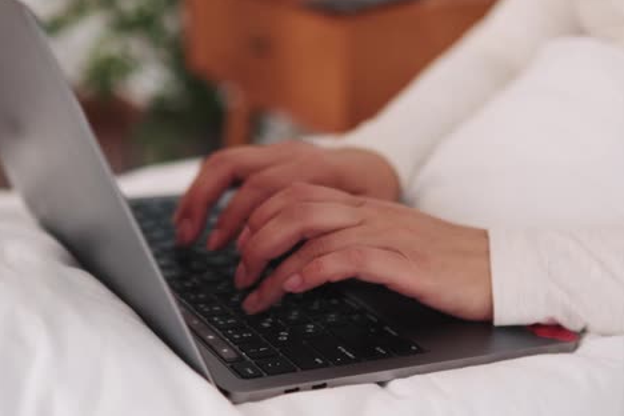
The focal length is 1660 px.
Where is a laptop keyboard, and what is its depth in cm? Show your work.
Pixel: (274, 328)
Opposite edges: (130, 203), (420, 352)
Span in pixels = sqrt((420 - 130)^2 + (352 - 203)^2) = 326 px
Physical span: about 18.5 cm
Depth = focal length * physical span / span in pixels = 1660 * 18.5 / 326 = 94.2 cm
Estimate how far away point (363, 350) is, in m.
0.908
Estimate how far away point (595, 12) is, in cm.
122.2
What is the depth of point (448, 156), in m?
1.127
